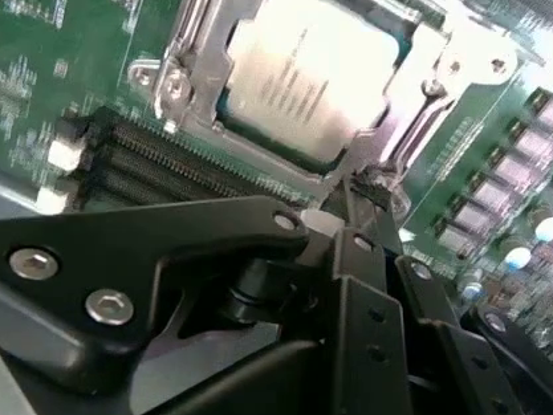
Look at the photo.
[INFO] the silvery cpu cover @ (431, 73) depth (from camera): 151 mm
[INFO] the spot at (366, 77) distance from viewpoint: 153 mm
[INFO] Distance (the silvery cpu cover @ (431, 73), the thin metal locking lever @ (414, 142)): 21 mm
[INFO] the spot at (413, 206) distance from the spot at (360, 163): 28 mm
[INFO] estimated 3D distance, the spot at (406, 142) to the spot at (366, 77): 24 mm
